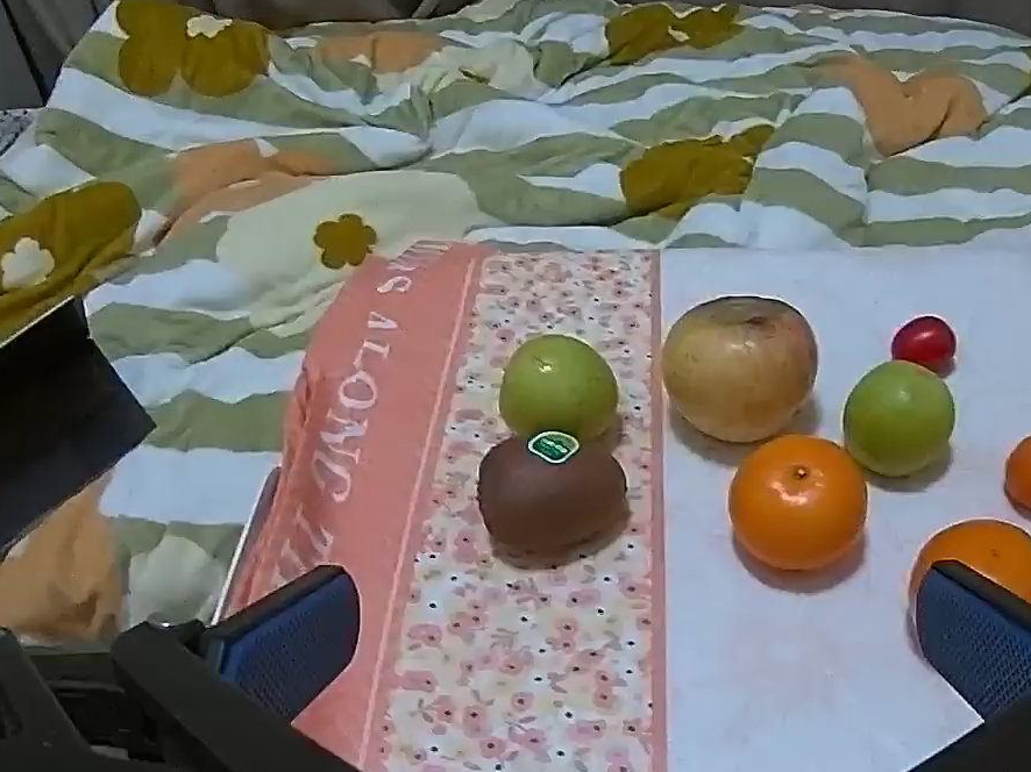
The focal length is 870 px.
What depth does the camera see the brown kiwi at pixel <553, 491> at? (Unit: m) 0.357m
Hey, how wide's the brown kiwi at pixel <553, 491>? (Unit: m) 0.063m
